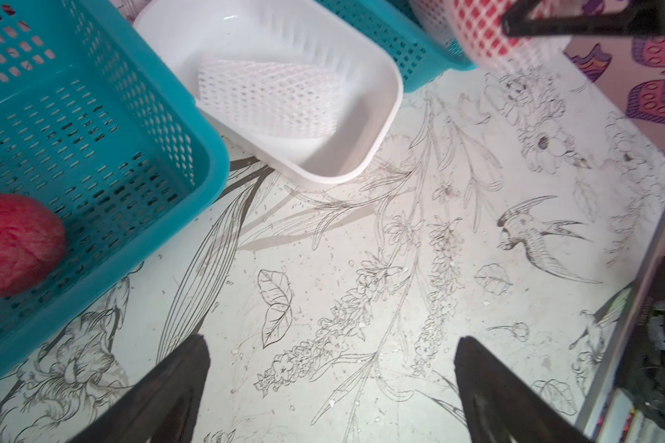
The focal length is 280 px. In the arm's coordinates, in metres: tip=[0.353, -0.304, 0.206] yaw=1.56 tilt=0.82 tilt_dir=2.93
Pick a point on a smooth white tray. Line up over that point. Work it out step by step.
Smooth white tray: pixel (392, 91)
Going straight down, the gripper lands at: (292, 316)
Gap right in the picture ≈ 0.091 m
Gap up in the picture ≈ 0.209 m
Picture right, in the arm's axes = (cos(yaw), sin(yaw)) = (cos(1.56), sin(1.56)) = (0.011, 1.000)
Picture up, in the arm's axes = (-sin(yaw), cos(yaw)) = (-1.000, 0.011)
Move = gap right · picture right + gap up · picture up = 0.091 · (0.011, 1.000) + 0.209 · (-1.000, 0.011) = (-0.208, 0.093) m
Target = tip + move = (0.353, -0.304) + (-0.208, 0.093) = (0.145, -0.211) m
Length of the move = √((-0.208)² + 0.093²) = 0.228 m
Lined up to begin with (within 0.02 m)? 0.228 ≥ 0.02, so no
